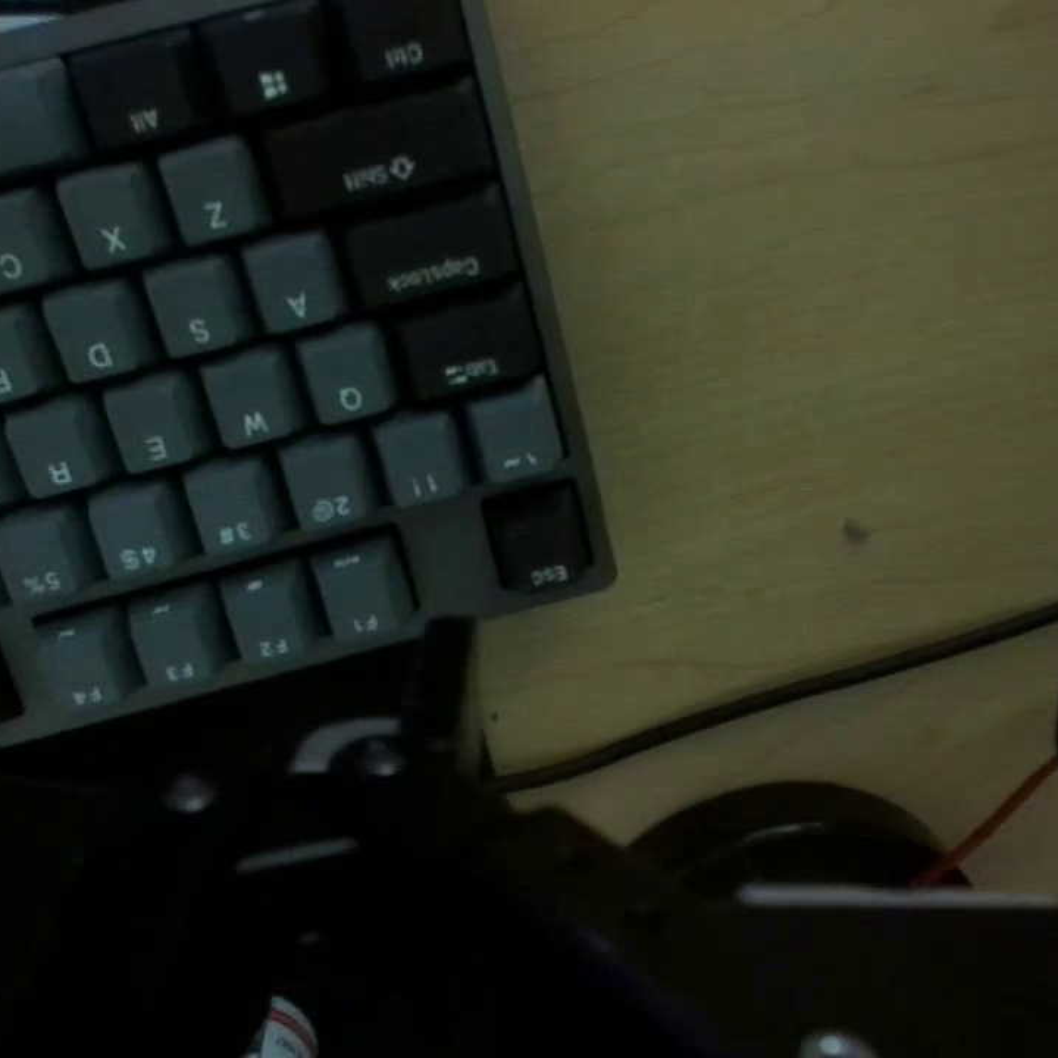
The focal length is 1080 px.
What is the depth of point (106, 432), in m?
0.214
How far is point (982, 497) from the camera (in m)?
0.274
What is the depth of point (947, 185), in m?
0.246
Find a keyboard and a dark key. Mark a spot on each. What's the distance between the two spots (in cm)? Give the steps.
Keyboard: pixel (110, 428), depth ≈ 21.0 cm
Dark key: pixel (372, 152), depth ≈ 20.1 cm
Gap in the image plane ≈ 7.3 cm
Depth gap = 21.0 - 20.1 = 0.9 cm
Distance = √(gap in the image plane² + depth gap²) = √(7.3² + 0.9²) = 7.4 cm
